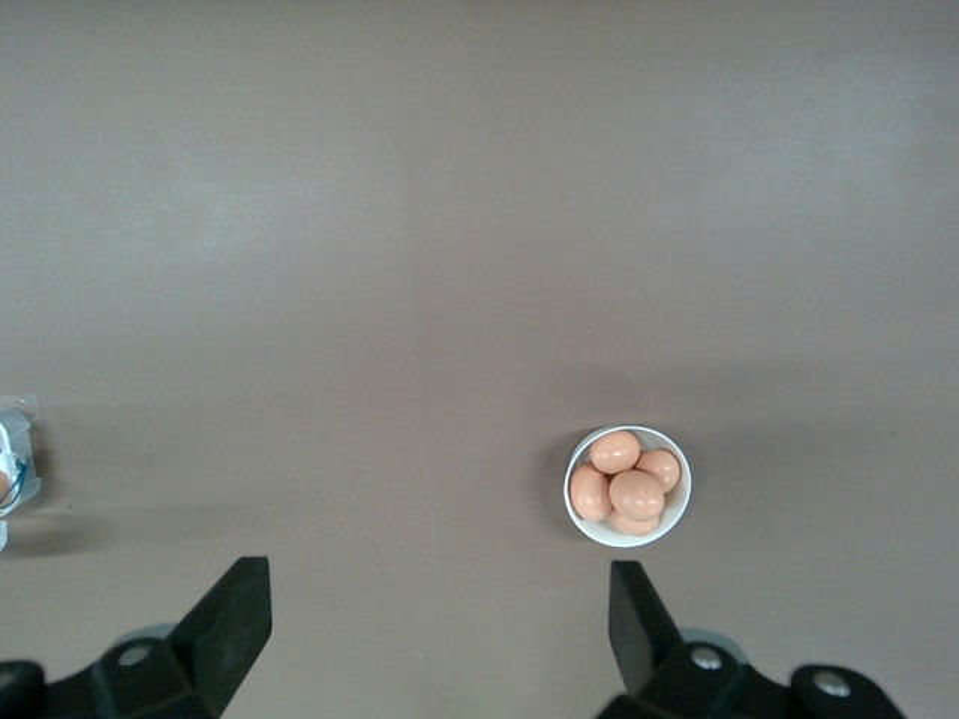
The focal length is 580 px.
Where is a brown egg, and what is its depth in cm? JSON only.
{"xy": [637, 495], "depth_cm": 51.2}
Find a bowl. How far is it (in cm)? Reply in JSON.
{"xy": [601, 532], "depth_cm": 54.9}
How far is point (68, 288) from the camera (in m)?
0.542
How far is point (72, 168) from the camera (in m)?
0.524
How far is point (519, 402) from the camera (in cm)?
56.7
